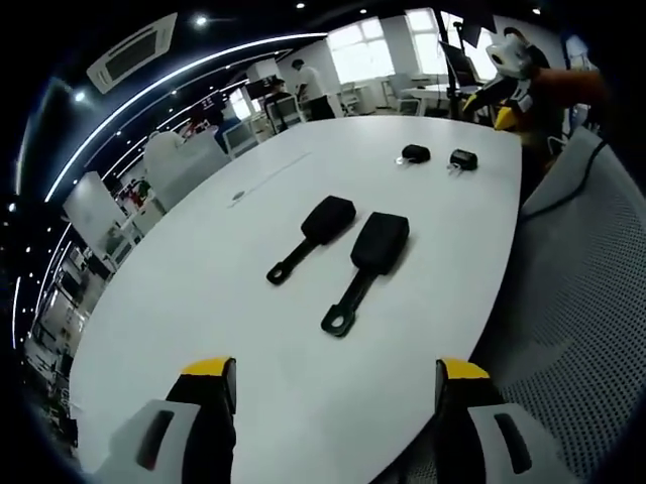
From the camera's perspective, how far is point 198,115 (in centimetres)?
228.7

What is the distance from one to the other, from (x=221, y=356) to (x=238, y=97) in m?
4.943

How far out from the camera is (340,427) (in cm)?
14.2

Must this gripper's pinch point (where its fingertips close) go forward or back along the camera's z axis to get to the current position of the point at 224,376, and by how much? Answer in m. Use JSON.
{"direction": "back", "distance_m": 0.036}

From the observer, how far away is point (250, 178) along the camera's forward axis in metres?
0.590

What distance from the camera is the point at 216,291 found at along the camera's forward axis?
0.298 meters

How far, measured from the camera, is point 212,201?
0.586m

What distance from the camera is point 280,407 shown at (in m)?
0.165

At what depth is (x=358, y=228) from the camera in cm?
29.6

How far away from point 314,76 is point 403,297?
347.6cm

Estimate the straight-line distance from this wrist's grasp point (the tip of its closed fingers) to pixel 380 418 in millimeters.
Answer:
86

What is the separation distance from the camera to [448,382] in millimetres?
75

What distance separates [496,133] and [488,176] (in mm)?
328

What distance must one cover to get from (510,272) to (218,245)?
0.481m

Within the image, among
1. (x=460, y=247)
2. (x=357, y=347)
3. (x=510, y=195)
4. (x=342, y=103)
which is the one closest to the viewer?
(x=357, y=347)

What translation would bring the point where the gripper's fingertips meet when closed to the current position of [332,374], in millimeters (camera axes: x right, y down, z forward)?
(-5, 49, 62)

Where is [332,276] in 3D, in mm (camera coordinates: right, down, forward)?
(-1, 22, 254)

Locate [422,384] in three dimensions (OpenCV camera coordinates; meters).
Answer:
(0.075, 0.107, 0.148)

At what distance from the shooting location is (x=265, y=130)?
2804 mm

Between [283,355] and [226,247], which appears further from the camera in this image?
[226,247]

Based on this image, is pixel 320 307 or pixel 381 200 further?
pixel 381 200

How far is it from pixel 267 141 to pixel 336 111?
2.533m

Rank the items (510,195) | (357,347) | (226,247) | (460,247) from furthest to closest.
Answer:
(226,247) > (510,195) > (460,247) > (357,347)

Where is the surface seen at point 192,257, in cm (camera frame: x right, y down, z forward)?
(-30.9, -0.1, 39.5)

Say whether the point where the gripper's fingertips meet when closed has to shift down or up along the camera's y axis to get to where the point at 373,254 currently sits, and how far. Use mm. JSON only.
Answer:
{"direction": "up", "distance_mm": 62}

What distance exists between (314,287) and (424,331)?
0.436 ft

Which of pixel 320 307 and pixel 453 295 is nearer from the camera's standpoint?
pixel 453 295
